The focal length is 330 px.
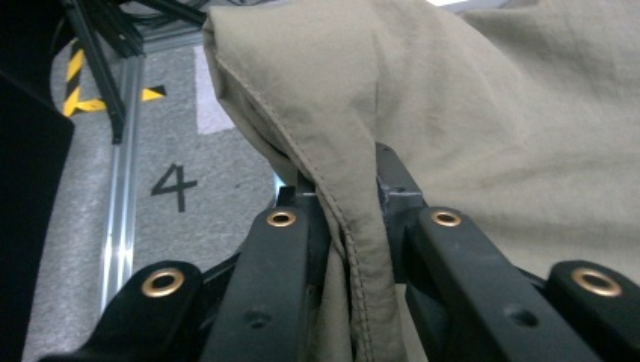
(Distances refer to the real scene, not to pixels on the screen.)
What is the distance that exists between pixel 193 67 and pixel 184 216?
54.0cm

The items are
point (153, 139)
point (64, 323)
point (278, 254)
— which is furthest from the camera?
point (153, 139)

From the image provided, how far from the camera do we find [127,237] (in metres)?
0.91

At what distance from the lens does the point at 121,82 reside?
112.6 centimetres

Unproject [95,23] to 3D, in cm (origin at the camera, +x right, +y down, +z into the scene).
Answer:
(-72.4, -51.0, 104.8)

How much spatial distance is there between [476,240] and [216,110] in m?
1.07

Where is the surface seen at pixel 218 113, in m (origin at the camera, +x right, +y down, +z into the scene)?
(-0.325, -0.215, 1.043)

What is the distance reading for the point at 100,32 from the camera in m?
1.07

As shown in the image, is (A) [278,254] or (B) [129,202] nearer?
(A) [278,254]

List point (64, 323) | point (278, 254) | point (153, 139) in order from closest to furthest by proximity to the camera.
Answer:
1. point (278, 254)
2. point (64, 323)
3. point (153, 139)

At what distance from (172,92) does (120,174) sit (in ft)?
1.04

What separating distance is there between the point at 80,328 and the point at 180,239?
12.65 inches

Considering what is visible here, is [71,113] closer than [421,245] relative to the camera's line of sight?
No

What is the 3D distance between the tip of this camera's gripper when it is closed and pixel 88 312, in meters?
1.01

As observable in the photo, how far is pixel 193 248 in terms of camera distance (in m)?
0.88

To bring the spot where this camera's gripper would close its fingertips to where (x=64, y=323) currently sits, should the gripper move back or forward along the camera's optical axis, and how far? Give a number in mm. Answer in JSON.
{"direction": "forward", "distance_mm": 726}

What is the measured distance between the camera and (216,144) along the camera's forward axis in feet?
3.29

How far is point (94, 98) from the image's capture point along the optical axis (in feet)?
3.59

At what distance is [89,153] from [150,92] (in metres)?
0.27

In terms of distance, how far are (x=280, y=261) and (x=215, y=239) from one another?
88.2 centimetres

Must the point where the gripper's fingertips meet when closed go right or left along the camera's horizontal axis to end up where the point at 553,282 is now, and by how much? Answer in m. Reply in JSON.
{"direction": "right", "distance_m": 0.033}

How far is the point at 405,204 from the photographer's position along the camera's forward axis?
8.3 centimetres

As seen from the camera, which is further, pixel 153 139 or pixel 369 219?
pixel 153 139

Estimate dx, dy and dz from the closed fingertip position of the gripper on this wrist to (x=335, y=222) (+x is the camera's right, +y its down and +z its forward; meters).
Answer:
(-0.006, 0.008, -0.029)

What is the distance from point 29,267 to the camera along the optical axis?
88.4 centimetres

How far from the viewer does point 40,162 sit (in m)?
0.95

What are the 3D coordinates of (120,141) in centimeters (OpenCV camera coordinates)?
(-63.6, -12.8, 103.5)
